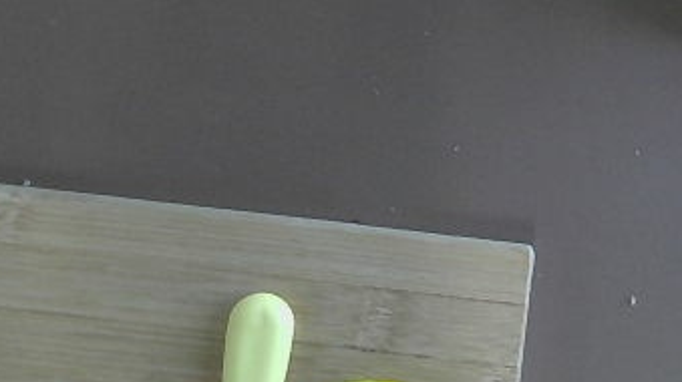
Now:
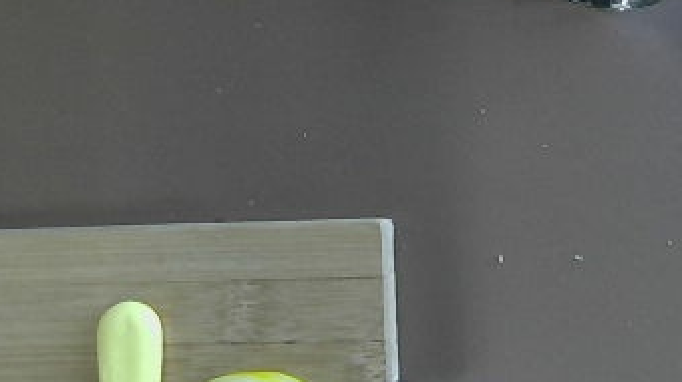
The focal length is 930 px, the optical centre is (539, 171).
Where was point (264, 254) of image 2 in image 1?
[408, 264]
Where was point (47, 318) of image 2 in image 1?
[173, 298]
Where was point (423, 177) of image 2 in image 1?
[568, 209]
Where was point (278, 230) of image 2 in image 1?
[426, 242]
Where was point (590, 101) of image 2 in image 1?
out of view
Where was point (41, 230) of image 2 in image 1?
[178, 206]
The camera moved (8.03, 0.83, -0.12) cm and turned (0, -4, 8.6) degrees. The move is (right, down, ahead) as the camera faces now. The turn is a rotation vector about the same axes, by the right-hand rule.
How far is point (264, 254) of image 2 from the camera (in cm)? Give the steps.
In image 1: (408, 264)
Lens distortion: small
Corrected for the turn = (408, 264) rotated by (0, 4, -8.6) degrees = (489, 277)
Disparity in x = 489 - 264 = 225 px
Pixels from centre = 489 - 539 = -50 px
Depth = (focal length * move right - pixels from centre * move ahead) / disparity = (930 * 8.03 - (-50) * (-0.12)) / 225 = (7467.9 - 6) / 225 = 7461.9 / 225 = 33.2 cm
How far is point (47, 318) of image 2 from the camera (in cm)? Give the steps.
In image 1: (173, 298)
Lens distortion: small
Corrected for the turn = (173, 298) rotated by (0, 4, -8.6) degrees = (268, 342)
Disparity in x = 268 - 47 = 221 px
Pixels from centre = 268 - 539 = -271 px
Depth = (focal length * move right - pixels from centre * move ahead) / disparity = (930 * 8.03 - (-271) * (-0.12)) / 221 = (7467.9 - 32.52) / 221 = 7435.38 / 221 = 33.6 cm
